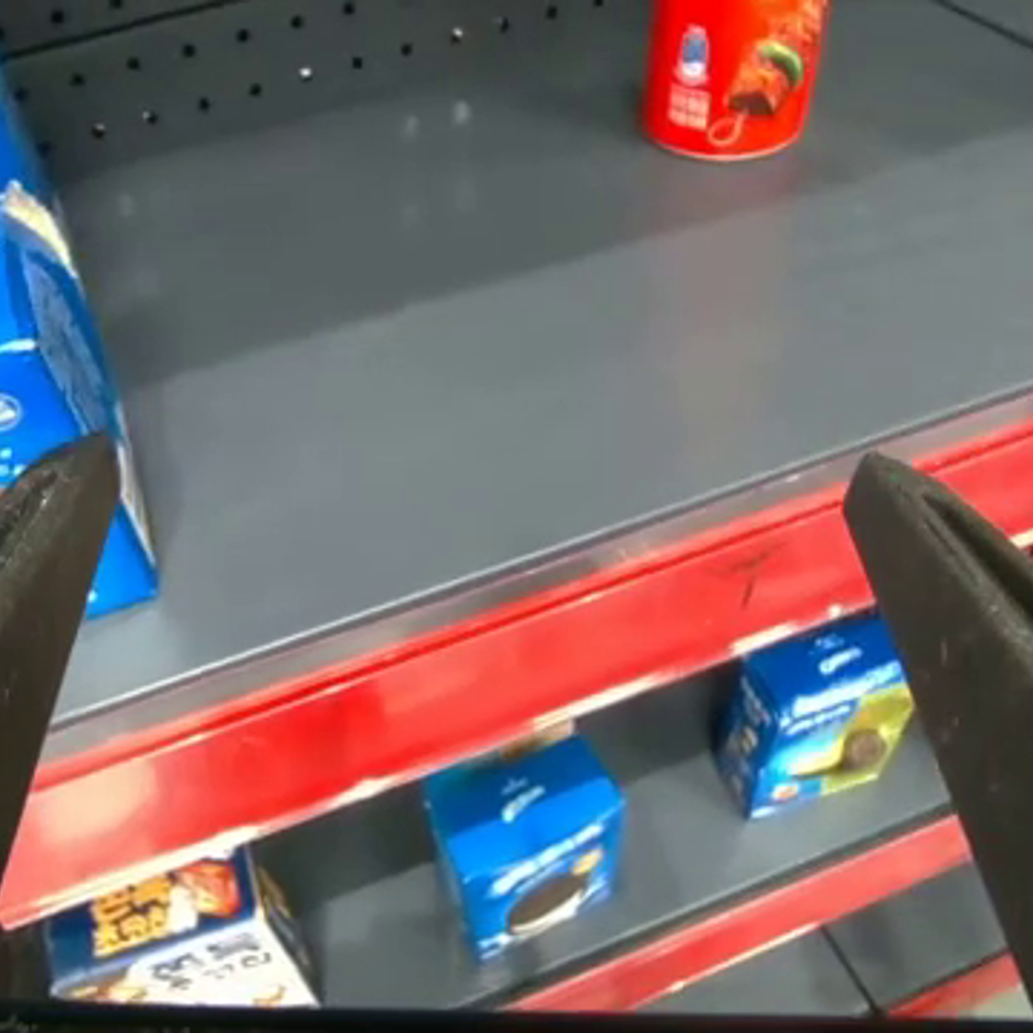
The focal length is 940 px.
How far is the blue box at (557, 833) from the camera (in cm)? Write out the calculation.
Physical size ~ 9.7 cm
Endpoints: (447, 870), (621, 812)
Size in pixels = sqrt((621 - 447)**2 + (870 - 812)**2) = 183 px
Distance from the camera = focal length * physical size / size in pixels = 940 * 9.7 / 183 = 49.8 cm
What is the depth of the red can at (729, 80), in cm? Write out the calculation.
Physical size ~ 6.1 cm
Endpoints: (649, 80), (813, 80)
Size in pixels = 813 - 649 = 164 px
Distance from the camera = focal length * physical size / size in pixels = 940 * 6.1 / 164 = 35.0 cm
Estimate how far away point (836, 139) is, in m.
0.376
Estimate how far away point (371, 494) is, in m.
0.281
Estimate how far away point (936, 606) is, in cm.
10.6
